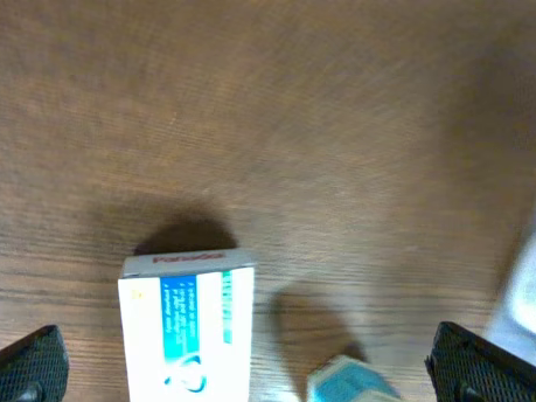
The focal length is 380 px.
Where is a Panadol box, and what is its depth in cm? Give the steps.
Location: (185, 290)
Edges: (124, 335), (251, 334)
Size in pixels = √((251 - 124)² + (335 - 334)²) = 127 px
True size ≈ 5.0 cm
Depth = focal length × true size / size in pixels = 380 × 5.0 / 127 = 15.0 cm
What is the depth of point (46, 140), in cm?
14.6
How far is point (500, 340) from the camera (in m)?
0.23
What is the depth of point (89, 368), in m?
0.17
